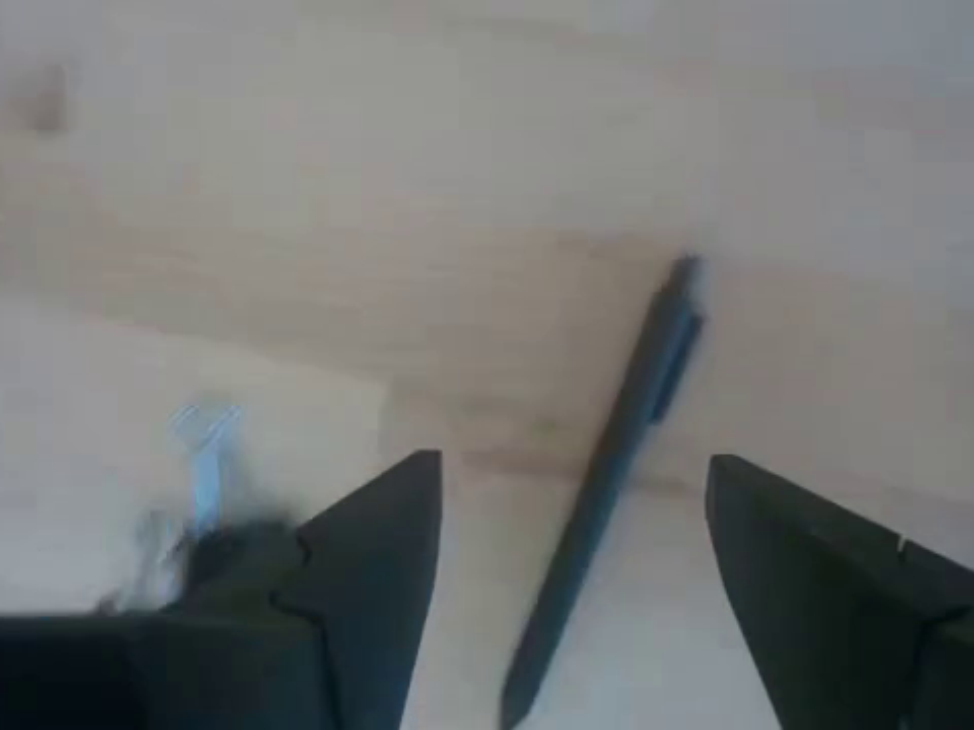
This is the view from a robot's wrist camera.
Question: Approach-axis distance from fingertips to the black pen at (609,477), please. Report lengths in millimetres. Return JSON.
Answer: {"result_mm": 59}

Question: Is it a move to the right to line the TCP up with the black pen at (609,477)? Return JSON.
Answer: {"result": true}

